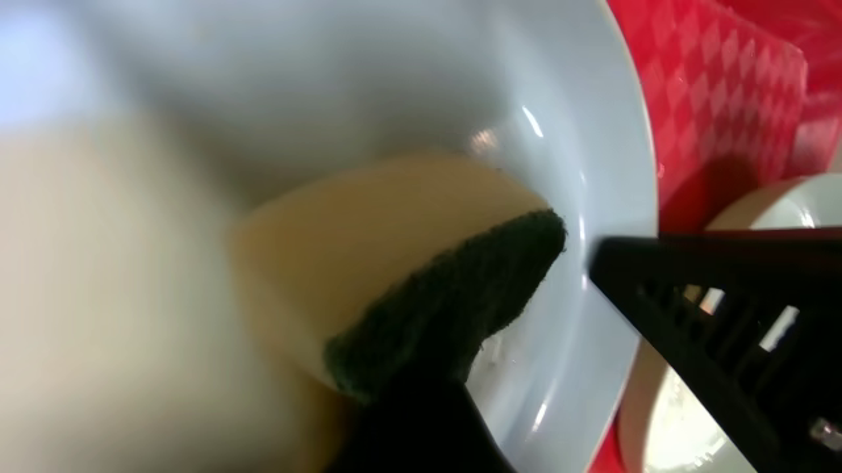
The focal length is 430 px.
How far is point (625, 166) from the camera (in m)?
0.126
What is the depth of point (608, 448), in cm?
19.4
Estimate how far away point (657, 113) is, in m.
0.146
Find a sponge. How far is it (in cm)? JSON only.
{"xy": [392, 260], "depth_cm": 7.8}
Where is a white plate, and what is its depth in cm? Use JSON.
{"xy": [320, 84], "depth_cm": 7.8}
